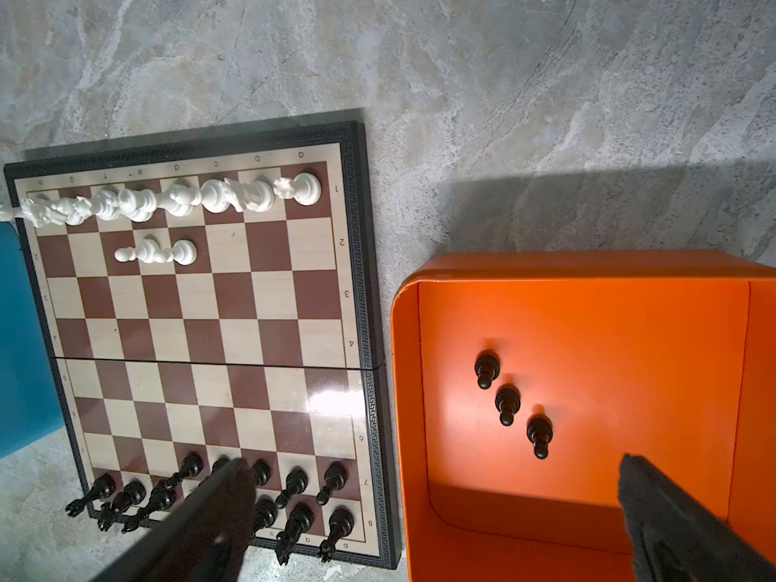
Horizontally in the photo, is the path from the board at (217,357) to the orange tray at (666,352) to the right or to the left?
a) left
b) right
b) right
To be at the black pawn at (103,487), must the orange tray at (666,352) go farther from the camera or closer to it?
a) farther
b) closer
a) farther
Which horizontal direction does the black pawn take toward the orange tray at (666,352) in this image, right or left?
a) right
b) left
a) right
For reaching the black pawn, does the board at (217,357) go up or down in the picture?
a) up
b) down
b) down
